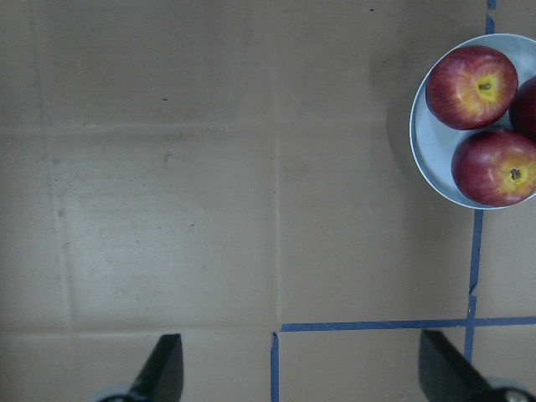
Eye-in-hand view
### Please report the distance between the fingertips and the apple at x=471, y=84. Use cm.
30.6 cm

### I need to know whether the plate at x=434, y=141 is less than 70 cm from the hand's fingertips. (yes/no)
yes

